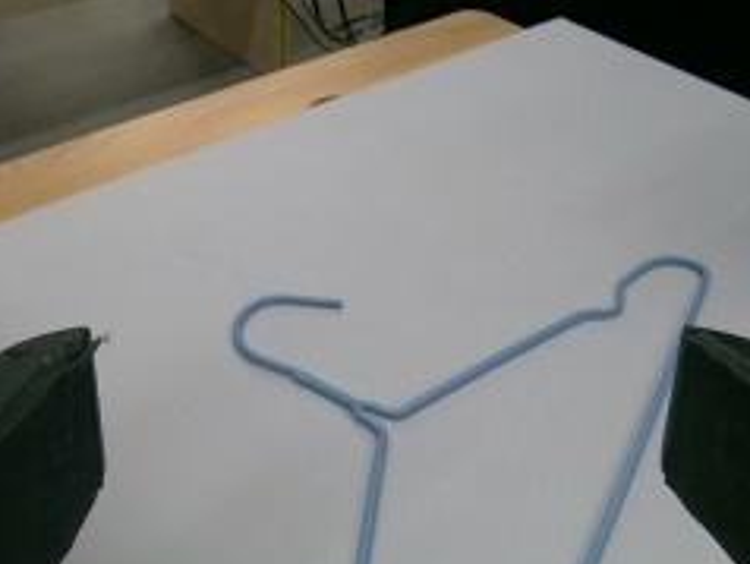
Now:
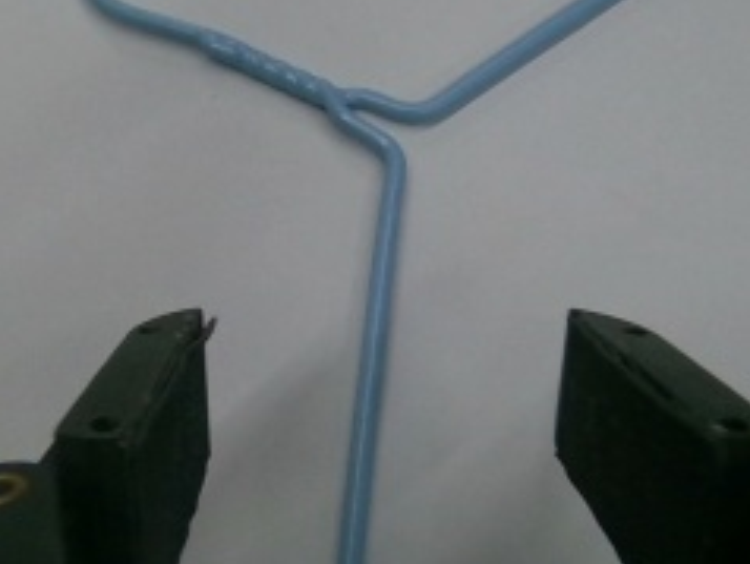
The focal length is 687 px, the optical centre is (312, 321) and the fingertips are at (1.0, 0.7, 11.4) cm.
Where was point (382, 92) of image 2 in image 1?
[379, 403]
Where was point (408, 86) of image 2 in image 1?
[391, 400]
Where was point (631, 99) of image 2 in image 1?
[499, 414]
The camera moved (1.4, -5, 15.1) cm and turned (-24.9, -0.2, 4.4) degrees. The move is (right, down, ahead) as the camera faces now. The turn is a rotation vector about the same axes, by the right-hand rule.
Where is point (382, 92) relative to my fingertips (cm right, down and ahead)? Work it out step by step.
Same point in image 1: (379, 403)
Lens distortion: small
With the camera's turn undone = (379, 403) rotated by (24.9, 0.2, -4.4) degrees = (379, 91)
Parallax in x = 379 − 382 = -3 px, too small to triangulate
Depth by eye ≈ 15.4 cm
Right of the camera = (x − centre x) × depth / focal length = (382 − 312) × 15.4 / 687 = 1.6 cm
Down from the camera = (y − centre y) × depth / focal length = (92 − 321) × 15.4 / 687 = -5.1 cm
Offset = (right, down, depth) − fingertips = (1.6, -5.1, 15.4) − (1.0, 0.7, 11.4) = (0.6, -5.8, 4.0) cm
If I closed now, would that point be between the fingertips? no
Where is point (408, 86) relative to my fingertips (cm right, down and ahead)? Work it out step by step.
Same point in image 1: (391, 400)
Lens distortion: small, but the parallax is too slight for a reliable depth
Depth by eye ≈ 15.5 cm
Right of the camera = (x − centre x) × depth / focal length = (408 − 312) × 15.5 / 687 = 2.2 cm
Down from the camera = (y − centre y) × depth / focal length = (86 − 321) × 15.5 / 687 = -5.3 cm
Offset = (right, down, depth) − fingertips = (2.2, -5.3, 15.5) − (1.0, 0.7, 11.4) = (1.2, -6.0, 4.1) cm
If I closed now, would that point be between the fingertips? no
